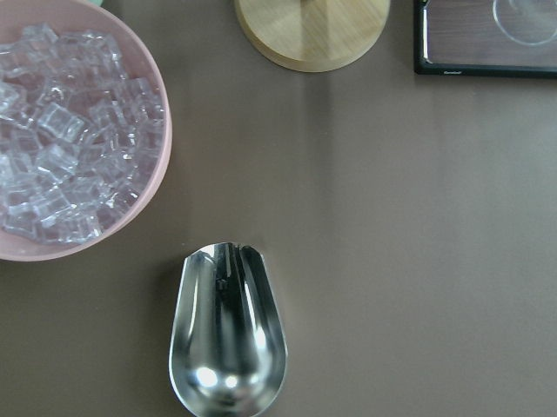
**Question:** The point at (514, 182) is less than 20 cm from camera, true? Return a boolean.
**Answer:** False

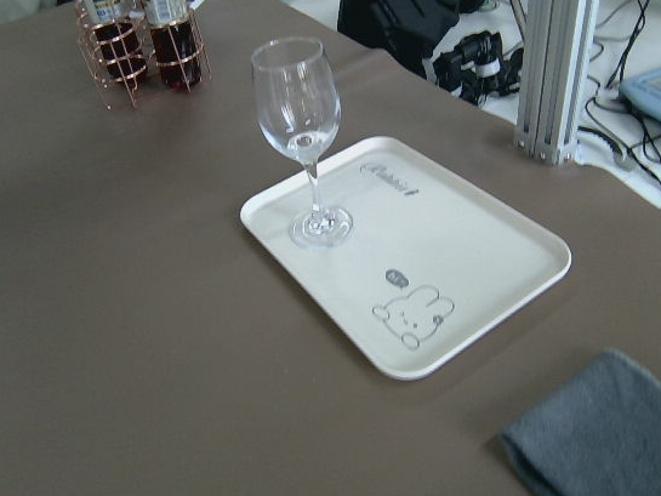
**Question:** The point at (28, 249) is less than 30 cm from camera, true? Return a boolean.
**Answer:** False

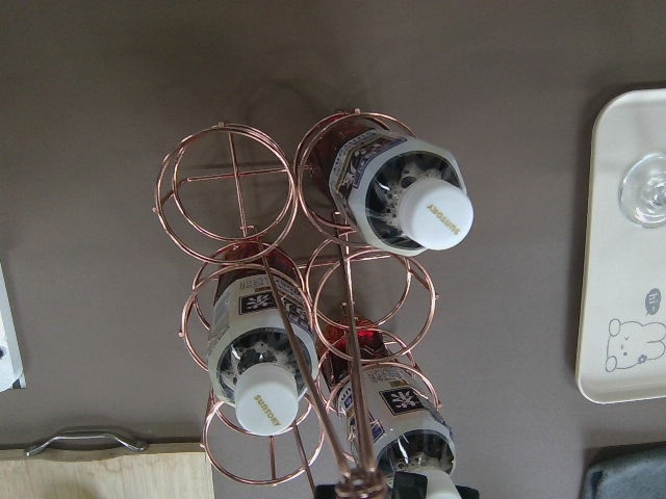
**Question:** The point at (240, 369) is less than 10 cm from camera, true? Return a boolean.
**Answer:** False

